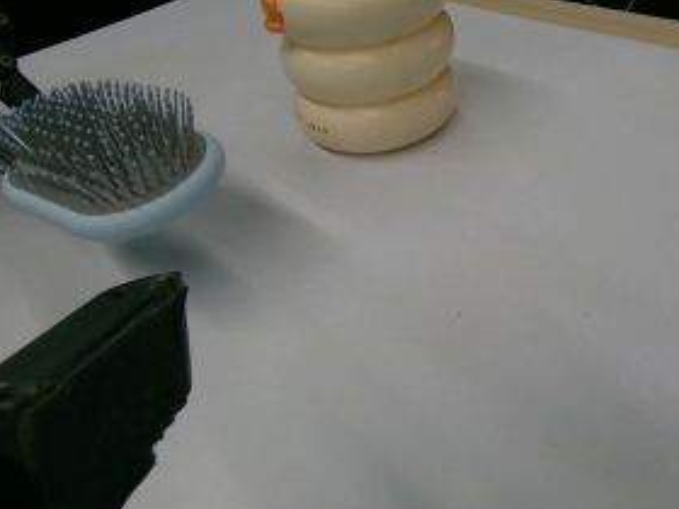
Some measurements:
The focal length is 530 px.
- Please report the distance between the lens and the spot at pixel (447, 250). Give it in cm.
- approx. 24.6cm
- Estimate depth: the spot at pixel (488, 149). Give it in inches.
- approx. 11.8in
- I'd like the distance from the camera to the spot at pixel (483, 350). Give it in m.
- approx. 0.203m
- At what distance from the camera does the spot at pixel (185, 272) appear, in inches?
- approx. 10.7in
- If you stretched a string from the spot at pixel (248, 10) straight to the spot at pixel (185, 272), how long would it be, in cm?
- approx. 38.2cm
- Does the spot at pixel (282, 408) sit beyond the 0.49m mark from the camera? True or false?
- false
